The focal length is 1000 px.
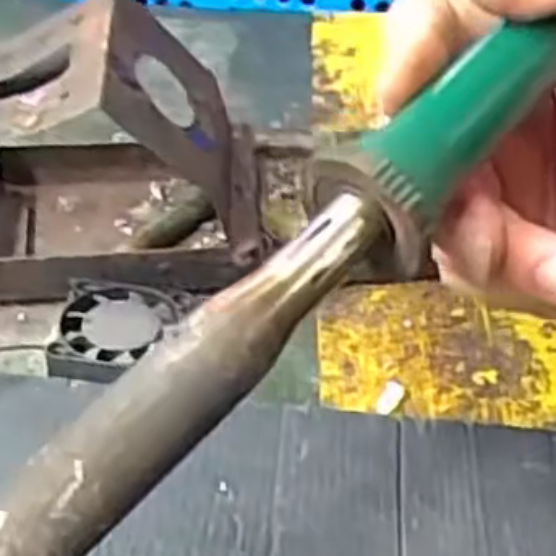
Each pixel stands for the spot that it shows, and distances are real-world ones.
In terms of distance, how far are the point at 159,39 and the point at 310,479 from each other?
15.4 cm

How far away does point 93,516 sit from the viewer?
0.177m

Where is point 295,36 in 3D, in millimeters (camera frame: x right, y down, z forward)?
(9, -118, 511)

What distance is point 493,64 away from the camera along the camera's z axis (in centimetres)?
23.9

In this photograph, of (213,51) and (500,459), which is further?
(213,51)

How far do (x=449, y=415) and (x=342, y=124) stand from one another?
0.589ft

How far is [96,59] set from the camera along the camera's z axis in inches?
11.96

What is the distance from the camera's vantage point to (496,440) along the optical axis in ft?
0.966

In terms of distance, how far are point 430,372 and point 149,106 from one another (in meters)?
0.121

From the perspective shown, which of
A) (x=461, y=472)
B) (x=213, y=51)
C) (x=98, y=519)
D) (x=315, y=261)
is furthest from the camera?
(x=213, y=51)

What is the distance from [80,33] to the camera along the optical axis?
32.0 cm

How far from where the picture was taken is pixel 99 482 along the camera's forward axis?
0.585ft

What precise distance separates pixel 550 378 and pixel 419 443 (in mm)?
55

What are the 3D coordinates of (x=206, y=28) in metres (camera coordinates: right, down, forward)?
(-0.035, -0.121, 0.507)

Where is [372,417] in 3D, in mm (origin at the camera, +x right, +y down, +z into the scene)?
(29, 42, 300)

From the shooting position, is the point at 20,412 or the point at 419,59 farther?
the point at 20,412

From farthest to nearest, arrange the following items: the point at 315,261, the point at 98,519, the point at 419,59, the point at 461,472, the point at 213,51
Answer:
1. the point at 213,51
2. the point at 461,472
3. the point at 419,59
4. the point at 315,261
5. the point at 98,519

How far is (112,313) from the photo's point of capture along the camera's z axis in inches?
12.73

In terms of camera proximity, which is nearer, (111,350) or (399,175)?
(399,175)

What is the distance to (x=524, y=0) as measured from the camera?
0.769 feet

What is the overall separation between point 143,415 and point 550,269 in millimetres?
106

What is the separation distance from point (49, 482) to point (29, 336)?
0.162m

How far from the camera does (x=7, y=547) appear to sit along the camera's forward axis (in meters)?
0.169
